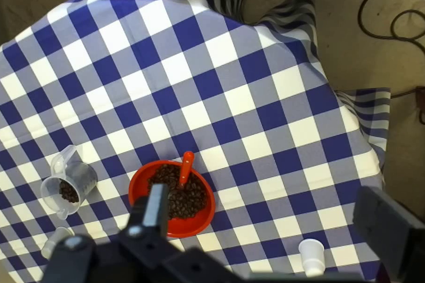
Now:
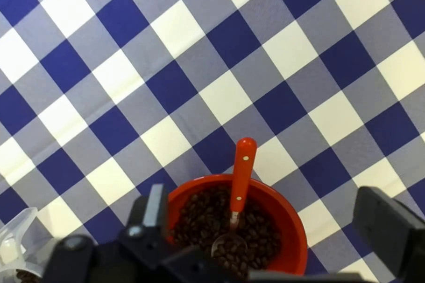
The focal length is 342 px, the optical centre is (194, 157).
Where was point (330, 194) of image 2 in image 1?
[243, 185]
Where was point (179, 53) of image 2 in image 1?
[174, 83]
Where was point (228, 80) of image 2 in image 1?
[199, 106]
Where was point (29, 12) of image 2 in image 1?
[91, 33]
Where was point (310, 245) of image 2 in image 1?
[225, 208]
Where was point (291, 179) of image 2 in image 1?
[222, 171]
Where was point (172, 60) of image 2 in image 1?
[169, 85]
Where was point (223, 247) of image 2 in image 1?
[174, 196]
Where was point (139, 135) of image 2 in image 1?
[142, 122]
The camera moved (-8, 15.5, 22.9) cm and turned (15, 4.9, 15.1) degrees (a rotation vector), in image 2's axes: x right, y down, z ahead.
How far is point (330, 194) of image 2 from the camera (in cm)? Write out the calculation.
Same point in image 1: (243, 185)
Lens distortion: small
Without the rotation = (243, 185) rotated by (-15, -4.9, -15.1) degrees = (233, 267)
Shift in x = 233 − 330 = -97 px
Pixels from centre = 233 − 194 = 39 px
Depth = (focal length × move right − pixels from centre × move ahead) ÷ shift = (342 × (-8) − 39 × 22.9) ÷ (-97) = (-2736 − 893.1) ÷ (-97) = -3629.1 ÷ (-97) = 37.4 cm
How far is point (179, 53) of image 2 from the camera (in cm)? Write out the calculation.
Same point in image 1: (174, 83)
Lens distortion: small
Without the rotation = (174, 83) rotated by (-15, -4.9, -15.1) degrees = (138, 184)
Shift in y = 184 − 53 = 131 px
Pixels from centre = 184 − 157 = 27 px
Depth = (focal length × move down − pixels from centre × move ahead) ÷ shift = (342 × 15.5 − 27 × 22.9) ÷ 131 = (5301 − 618.3) ÷ 131 = 4682.7 ÷ 131 = 35.7 cm
